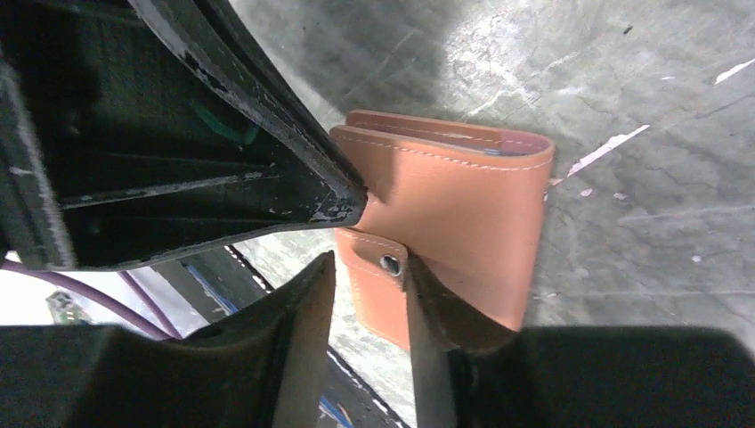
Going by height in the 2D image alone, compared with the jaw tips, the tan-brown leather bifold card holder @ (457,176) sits higher.
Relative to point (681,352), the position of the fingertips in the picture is higher.
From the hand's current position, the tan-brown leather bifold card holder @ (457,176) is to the right.
